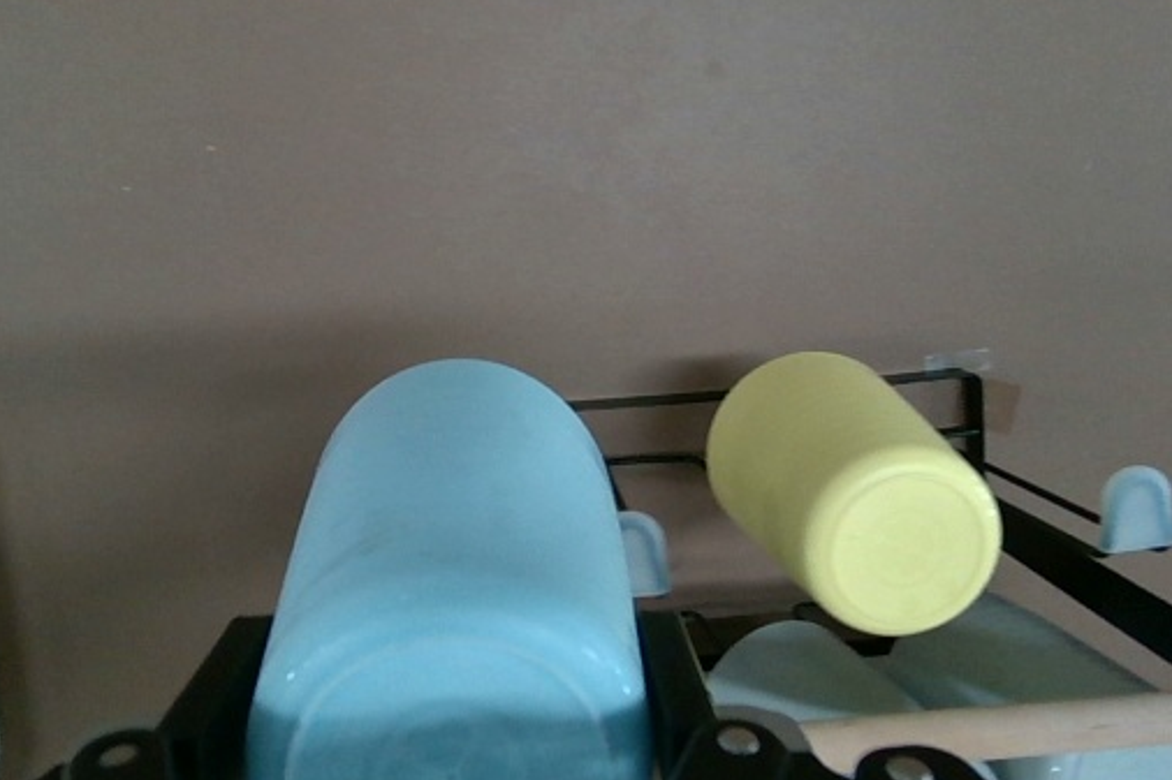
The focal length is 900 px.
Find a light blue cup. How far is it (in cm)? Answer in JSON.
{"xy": [452, 695], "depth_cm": 11.7}
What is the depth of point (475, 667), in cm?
11.7
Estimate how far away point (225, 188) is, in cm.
38.5
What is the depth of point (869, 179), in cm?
39.9
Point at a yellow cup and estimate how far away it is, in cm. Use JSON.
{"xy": [839, 477], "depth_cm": 24.7}
